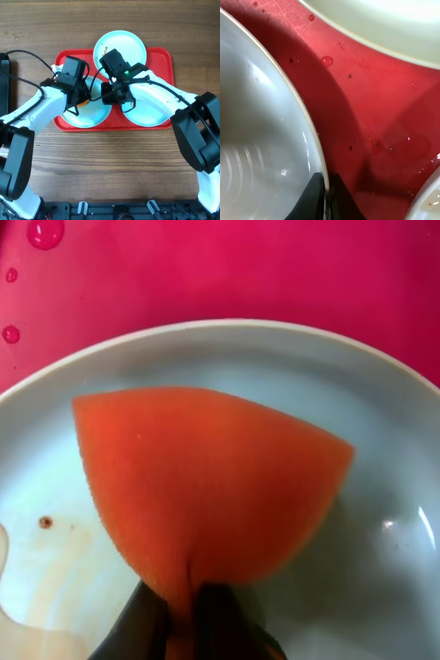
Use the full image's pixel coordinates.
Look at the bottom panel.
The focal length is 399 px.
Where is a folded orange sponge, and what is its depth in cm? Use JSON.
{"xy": [210, 483], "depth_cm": 9.3}
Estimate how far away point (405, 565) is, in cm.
12.4
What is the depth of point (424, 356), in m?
0.123
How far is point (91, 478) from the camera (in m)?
0.096
